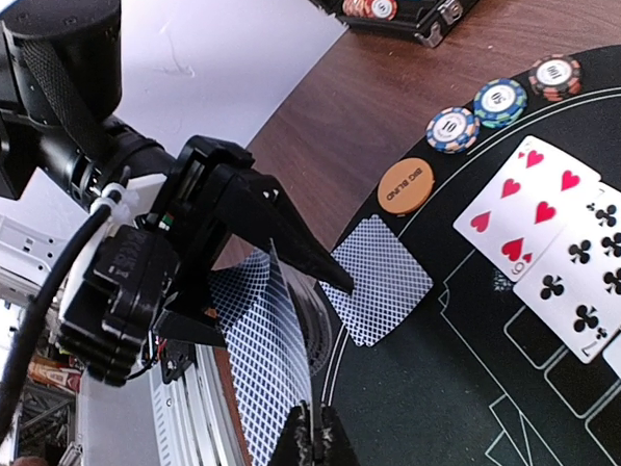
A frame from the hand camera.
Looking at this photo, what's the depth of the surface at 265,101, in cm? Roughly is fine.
54 cm
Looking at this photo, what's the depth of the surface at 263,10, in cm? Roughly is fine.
46 cm
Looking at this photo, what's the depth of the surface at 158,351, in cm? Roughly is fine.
42 cm
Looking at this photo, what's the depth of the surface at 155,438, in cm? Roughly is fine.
36 cm
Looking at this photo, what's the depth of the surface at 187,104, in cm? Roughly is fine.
51 cm
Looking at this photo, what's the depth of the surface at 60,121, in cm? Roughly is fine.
13 cm
